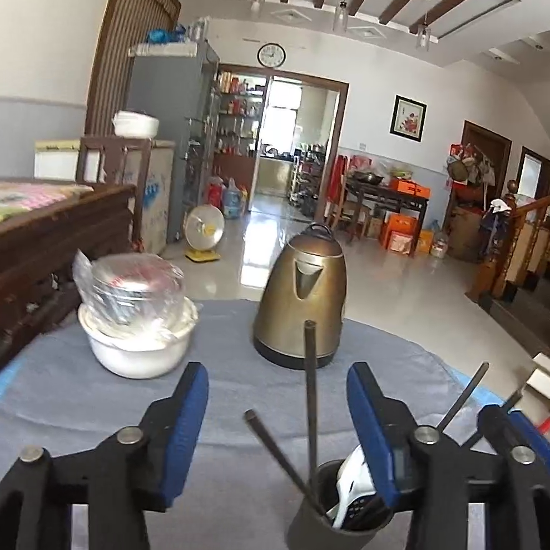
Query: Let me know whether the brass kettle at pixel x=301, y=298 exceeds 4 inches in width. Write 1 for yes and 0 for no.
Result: 1
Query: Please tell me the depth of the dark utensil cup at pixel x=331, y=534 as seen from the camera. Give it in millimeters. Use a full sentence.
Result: Seen from the camera, the dark utensil cup at pixel x=331, y=534 lies at a depth of 207 millimeters.
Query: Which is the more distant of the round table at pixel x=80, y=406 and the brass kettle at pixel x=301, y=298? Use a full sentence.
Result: Looking at the round table at pixel x=80, y=406 and the brass kettle at pixel x=301, y=298, the one further back is the brass kettle.
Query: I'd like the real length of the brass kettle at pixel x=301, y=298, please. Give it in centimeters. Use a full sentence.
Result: Along its longest axis, the brass kettle at pixel x=301, y=298 measures 23.1 centimeters.
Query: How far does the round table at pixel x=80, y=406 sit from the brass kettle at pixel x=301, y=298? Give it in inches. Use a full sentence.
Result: The round table at pixel x=80, y=406 lies at a distance from the brass kettle at pixel x=301, y=298 of about 13.8 inches.
